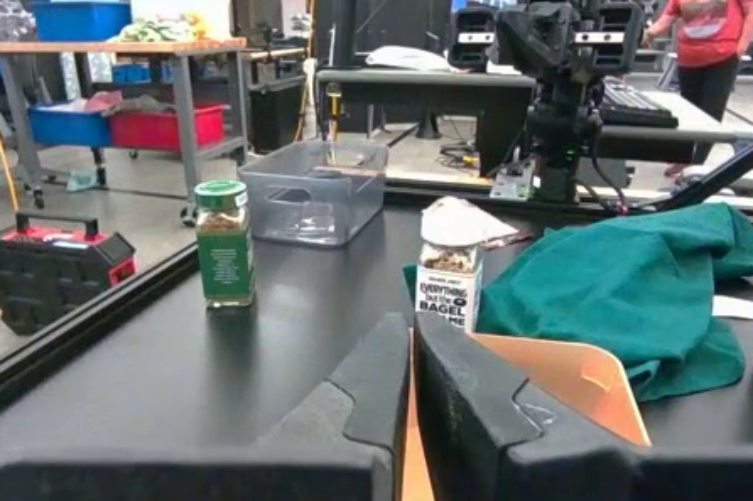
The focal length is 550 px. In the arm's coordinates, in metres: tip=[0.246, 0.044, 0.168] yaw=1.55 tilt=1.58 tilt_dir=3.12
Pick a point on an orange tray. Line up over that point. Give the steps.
Orange tray: at (576, 370)
Going straight down, the gripper lands: below the picture
Offset right in the picture ~ 0.112 m
Offset up in the picture ~ 0.166 m
Picture right, in the arm's axes = (cos(yaw), sin(yaw)) = (cos(1.55), sin(1.55)) = (0.021, 1.000)
Picture up, in the arm's axes = (-sin(yaw), cos(yaw)) = (-1.000, 0.021)
Move = offset right * picture right + offset up * picture up = 0.112 * (0.021, 1.000) + 0.166 * (-1.000, 0.021) = (-0.164, 0.115) m
Goal = tip + move = (0.246, 0.044) + (-0.164, 0.115) = (0.082, 0.159) m
Distance to move = sqrt((-0.164)**2 + 0.115**2) = 0.200 m
Lined up before the move (within 0.02 m)? 0.200 >= 0.02, so no
